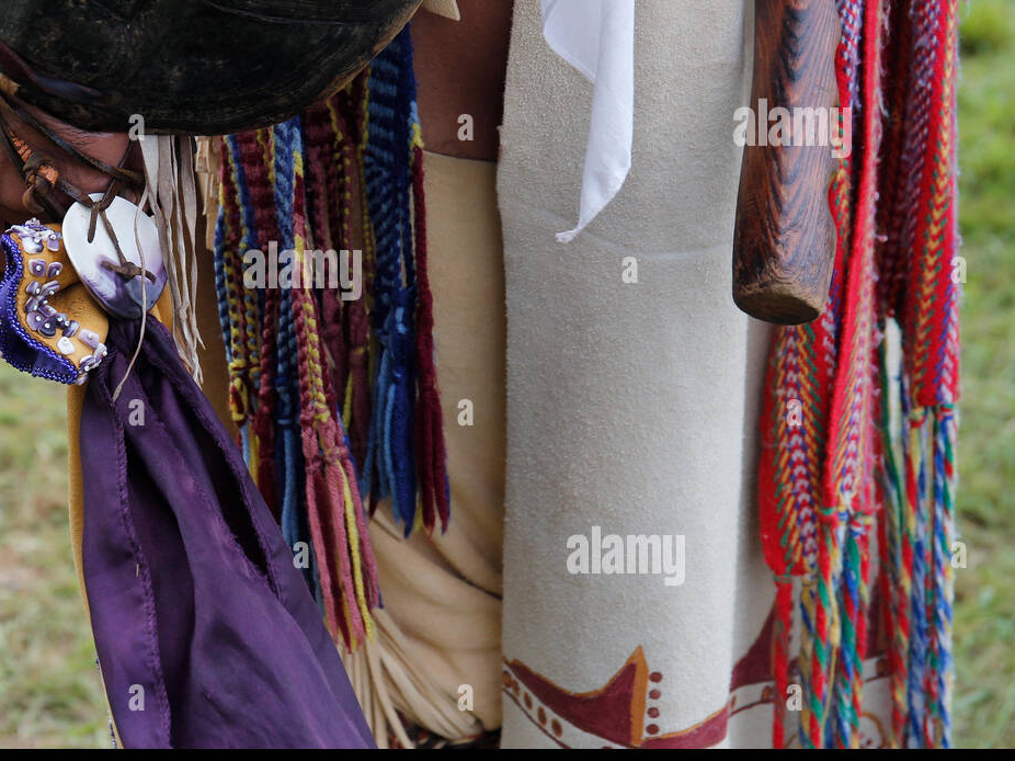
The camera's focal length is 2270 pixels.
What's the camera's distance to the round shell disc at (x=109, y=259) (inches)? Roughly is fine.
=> 43in
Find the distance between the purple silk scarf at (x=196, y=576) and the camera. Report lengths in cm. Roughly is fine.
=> 111cm
